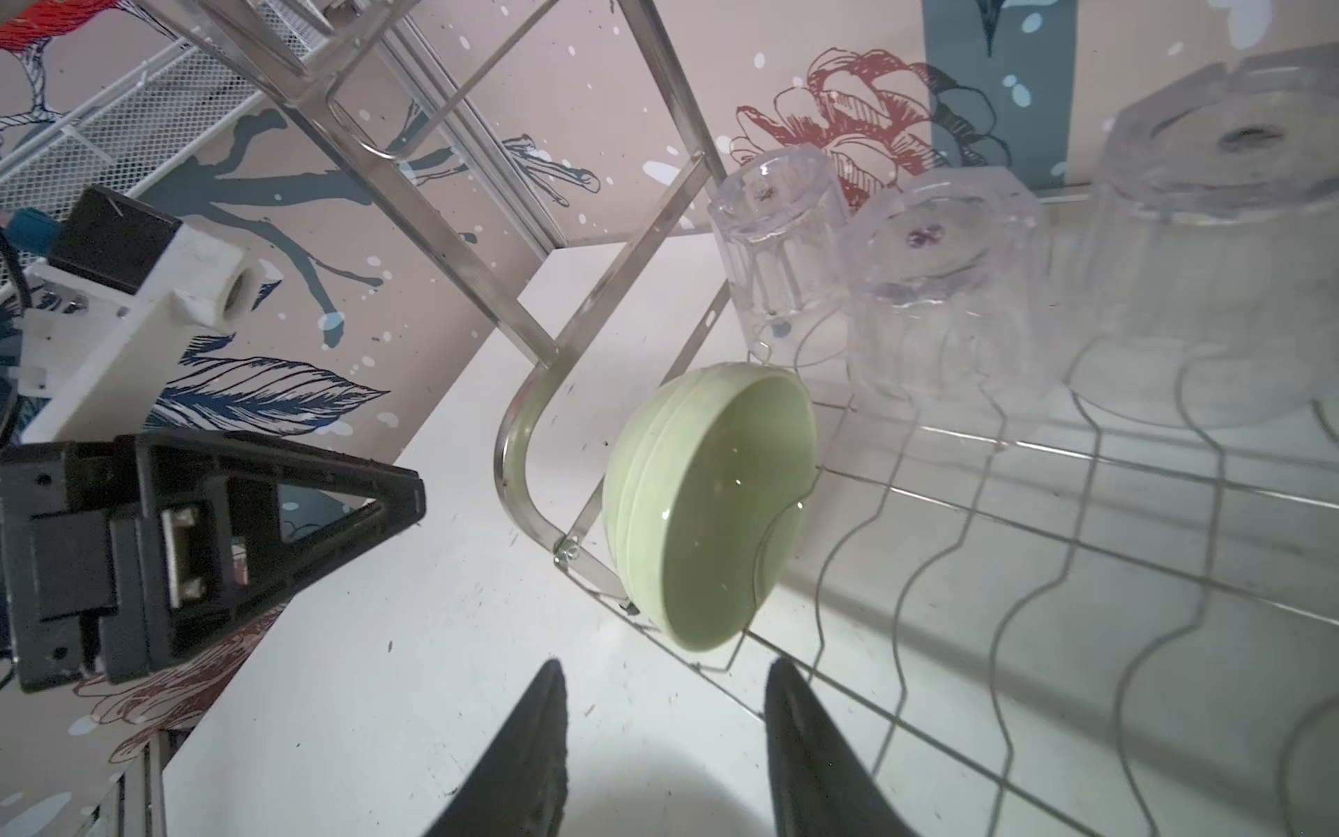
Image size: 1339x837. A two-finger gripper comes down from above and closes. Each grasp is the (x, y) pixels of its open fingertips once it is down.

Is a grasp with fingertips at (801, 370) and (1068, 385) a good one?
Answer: No

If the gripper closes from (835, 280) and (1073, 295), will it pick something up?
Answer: Yes

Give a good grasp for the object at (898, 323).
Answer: [[824, 312], [1078, 259]]

